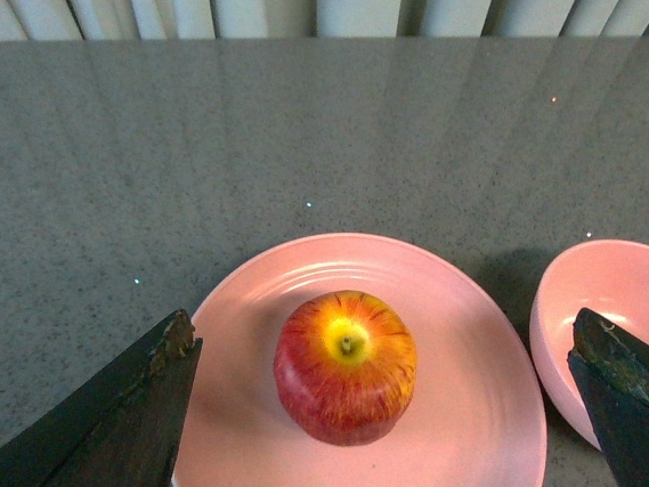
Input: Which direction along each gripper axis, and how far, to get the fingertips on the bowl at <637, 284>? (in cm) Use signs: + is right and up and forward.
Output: 18.5, -11.1, 15.1
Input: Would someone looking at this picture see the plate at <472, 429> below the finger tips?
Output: yes
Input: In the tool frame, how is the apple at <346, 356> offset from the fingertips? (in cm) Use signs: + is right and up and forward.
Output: -0.3, -8.8, 7.1
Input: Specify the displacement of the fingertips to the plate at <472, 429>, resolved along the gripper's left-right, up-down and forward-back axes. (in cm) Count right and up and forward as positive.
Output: 6.8, -15.5, 8.0
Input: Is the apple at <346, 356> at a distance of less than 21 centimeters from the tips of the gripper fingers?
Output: yes
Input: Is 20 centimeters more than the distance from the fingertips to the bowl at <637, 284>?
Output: no
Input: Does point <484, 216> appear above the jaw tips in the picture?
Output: yes
